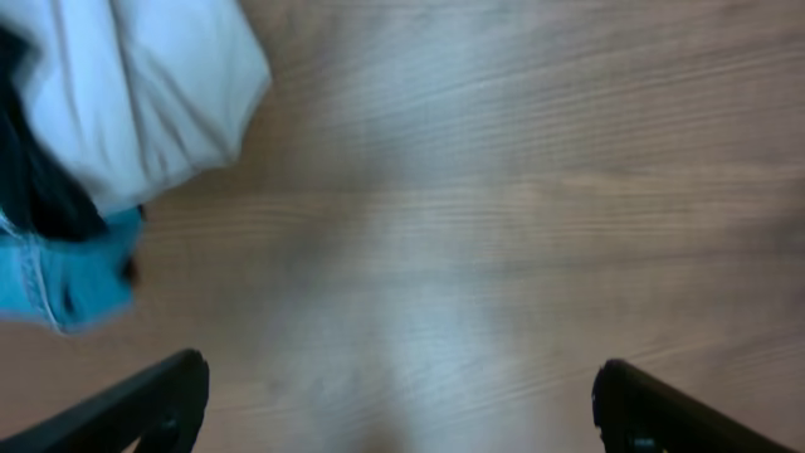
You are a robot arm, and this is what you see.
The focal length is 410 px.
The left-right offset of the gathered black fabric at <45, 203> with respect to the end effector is 185 millimetres to the left.
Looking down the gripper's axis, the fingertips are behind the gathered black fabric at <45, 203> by 122 millimetres.
